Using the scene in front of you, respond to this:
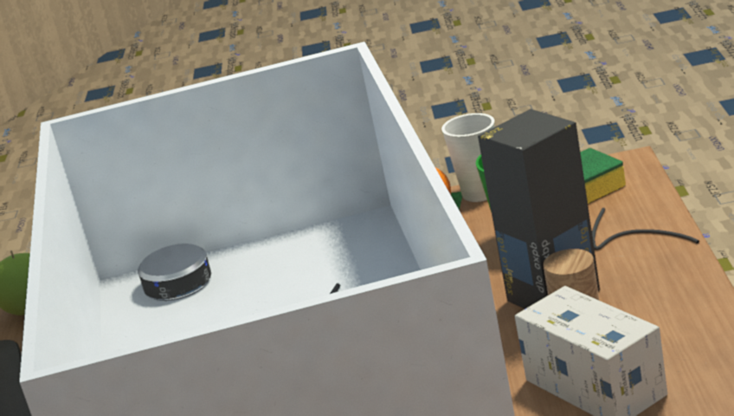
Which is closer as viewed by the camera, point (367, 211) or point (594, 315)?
point (594, 315)

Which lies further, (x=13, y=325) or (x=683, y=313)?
(x=13, y=325)

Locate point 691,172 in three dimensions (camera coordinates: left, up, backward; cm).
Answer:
(-77.3, 8.4, -344.7)

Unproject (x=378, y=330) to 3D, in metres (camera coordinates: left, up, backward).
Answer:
(-0.010, -0.104, -1.229)

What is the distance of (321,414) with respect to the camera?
4.112 ft

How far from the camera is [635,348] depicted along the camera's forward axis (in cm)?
132.7

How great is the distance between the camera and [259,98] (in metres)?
1.751

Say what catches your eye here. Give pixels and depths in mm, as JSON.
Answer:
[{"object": "can", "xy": [174, 272], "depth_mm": 1715}]

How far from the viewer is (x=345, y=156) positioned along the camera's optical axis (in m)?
1.802

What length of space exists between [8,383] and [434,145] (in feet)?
7.761

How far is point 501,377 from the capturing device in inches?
50.00

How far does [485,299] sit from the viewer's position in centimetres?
123.4

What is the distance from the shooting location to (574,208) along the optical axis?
1.507 m

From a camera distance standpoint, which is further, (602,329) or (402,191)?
(402,191)

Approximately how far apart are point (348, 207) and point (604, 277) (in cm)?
38.4

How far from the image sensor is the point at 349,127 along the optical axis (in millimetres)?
1787

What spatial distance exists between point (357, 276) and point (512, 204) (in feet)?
0.885

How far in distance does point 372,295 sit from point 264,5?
13.615 ft
